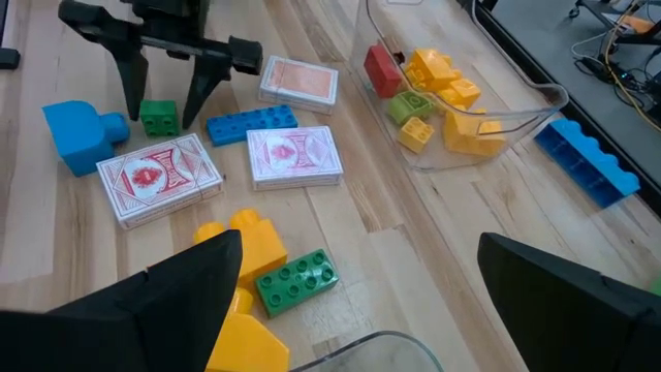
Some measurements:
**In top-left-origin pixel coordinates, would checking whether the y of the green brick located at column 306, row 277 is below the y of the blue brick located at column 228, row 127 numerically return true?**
no

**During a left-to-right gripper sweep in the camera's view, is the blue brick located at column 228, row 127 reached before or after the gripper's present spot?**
before

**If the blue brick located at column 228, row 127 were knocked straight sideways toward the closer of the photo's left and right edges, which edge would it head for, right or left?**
left

